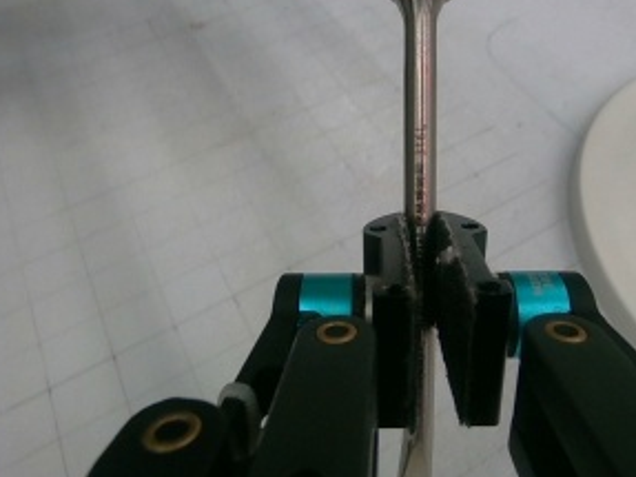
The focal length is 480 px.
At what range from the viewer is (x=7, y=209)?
0.763 ft

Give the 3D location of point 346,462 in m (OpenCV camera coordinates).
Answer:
(0.003, 0.022, 0.047)

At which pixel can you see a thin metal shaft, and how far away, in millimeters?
[417, 105], 96 millimeters

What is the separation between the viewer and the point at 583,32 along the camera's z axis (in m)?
0.26

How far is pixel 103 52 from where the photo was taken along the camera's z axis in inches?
11.40

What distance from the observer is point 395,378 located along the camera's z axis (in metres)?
0.08

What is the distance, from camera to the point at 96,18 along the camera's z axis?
308mm

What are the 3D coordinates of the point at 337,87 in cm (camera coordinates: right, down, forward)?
(1.1, -8.0, 25.5)

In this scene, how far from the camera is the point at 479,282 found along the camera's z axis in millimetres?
75

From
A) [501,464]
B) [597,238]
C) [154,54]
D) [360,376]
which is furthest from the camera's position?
[154,54]

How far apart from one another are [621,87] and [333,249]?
16.1 centimetres

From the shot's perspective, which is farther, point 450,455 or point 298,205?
point 298,205

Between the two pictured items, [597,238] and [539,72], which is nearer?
[597,238]

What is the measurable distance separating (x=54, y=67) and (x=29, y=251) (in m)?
0.12

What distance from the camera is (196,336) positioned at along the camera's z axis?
0.19 m

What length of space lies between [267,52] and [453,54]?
10.4 cm

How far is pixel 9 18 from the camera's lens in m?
0.32

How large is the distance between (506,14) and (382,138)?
0.409ft
